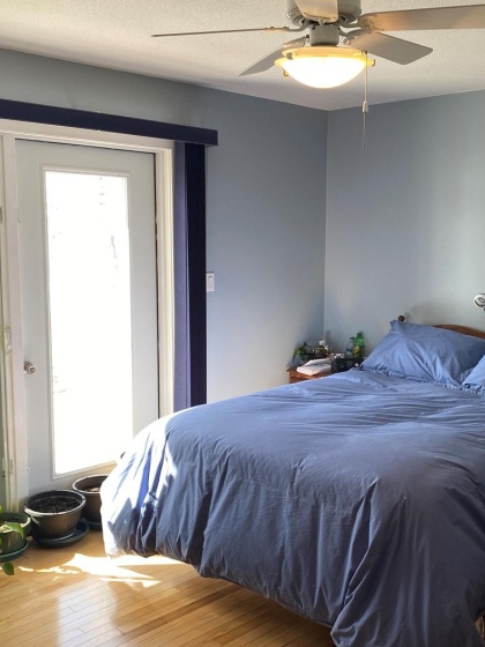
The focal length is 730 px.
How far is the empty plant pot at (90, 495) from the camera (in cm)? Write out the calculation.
Opposite edges: (91, 475), (91, 523)
Real span ≈ 25.8 cm
Span in the image = 523 − 475 = 48 px
Depth = focal length × real span ÷ span in the image = 730 × 25.8 ÷ 48 = 392.4 cm
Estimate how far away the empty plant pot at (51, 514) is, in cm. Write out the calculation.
Opposite edges: (23, 506), (84, 506)
Real span ≈ 30.8 cm
Span in the image = 84 − 23 = 61 px
Depth = focal length × real span ÷ span in the image = 730 × 30.8 ÷ 61 = 368.6 cm
